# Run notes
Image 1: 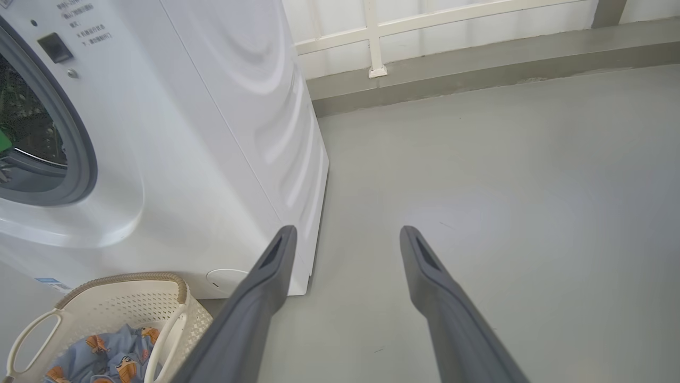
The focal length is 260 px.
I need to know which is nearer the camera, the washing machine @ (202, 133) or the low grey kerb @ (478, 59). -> The washing machine
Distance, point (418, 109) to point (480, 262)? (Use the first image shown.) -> Roughly 52.7cm
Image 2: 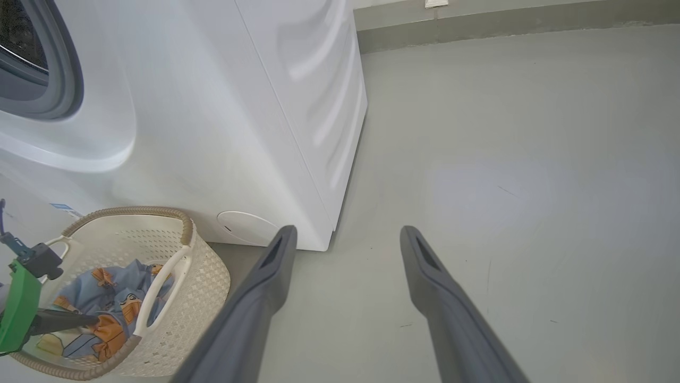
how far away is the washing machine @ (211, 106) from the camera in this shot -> Roughly 20.2cm
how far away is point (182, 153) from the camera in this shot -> Roughly 26.4cm
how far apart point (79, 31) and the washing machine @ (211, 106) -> Roughly 12.5cm
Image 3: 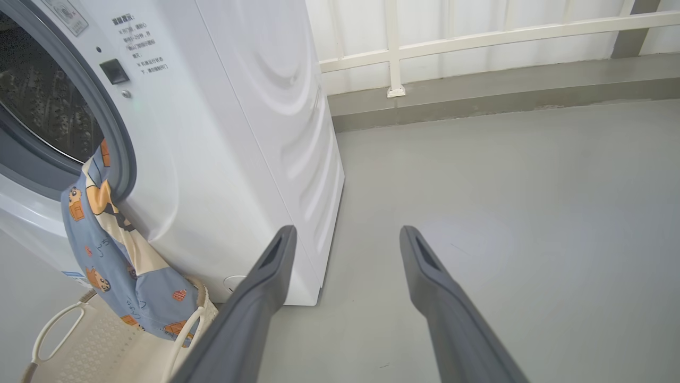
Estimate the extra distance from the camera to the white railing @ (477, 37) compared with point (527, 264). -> Roughly 34.4cm
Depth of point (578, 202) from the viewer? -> Roughly 50.3cm
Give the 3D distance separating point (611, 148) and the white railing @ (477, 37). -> Roughly 47.1cm
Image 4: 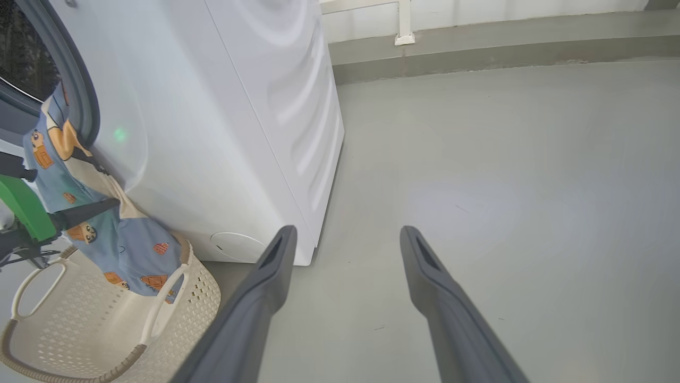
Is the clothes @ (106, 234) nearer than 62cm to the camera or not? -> Yep
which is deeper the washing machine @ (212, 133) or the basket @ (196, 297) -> The basket
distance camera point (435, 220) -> Roughly 45.9cm
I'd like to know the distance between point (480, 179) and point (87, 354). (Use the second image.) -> Roughly 60.5cm
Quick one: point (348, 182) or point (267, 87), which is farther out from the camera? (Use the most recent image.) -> Point (348, 182)
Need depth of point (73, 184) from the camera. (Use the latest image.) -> Roughly 30.9cm
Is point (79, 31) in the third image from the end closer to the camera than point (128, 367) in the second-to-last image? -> Yep
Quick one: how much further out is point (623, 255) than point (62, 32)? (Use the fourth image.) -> Roughly 13.7cm
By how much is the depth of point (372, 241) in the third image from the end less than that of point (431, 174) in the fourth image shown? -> 13.4cm
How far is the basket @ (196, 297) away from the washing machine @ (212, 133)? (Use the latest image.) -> Roughly 25.4cm
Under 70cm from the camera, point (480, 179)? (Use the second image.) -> Yep
